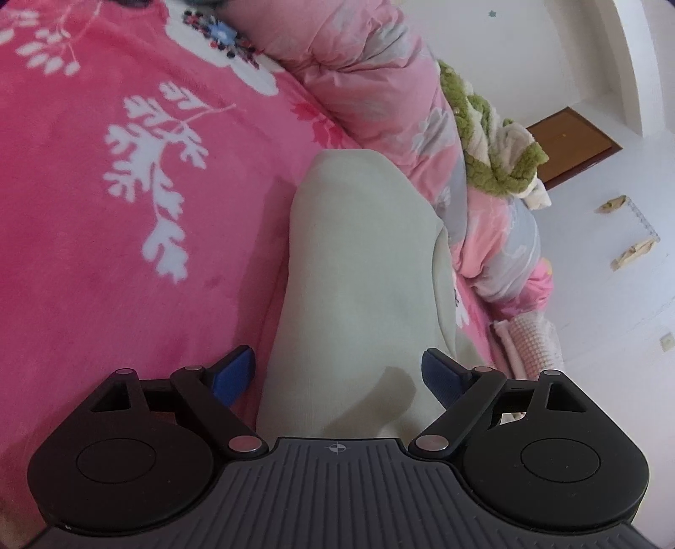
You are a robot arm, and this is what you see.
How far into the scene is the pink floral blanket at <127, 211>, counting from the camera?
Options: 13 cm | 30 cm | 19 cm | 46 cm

13 cm

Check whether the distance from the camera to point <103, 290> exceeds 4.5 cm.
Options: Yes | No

Yes

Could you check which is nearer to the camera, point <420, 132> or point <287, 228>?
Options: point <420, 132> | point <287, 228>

point <287, 228>

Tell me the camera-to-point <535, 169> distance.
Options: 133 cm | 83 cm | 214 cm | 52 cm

52 cm

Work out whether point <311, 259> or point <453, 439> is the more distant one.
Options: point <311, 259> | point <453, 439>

point <311, 259>

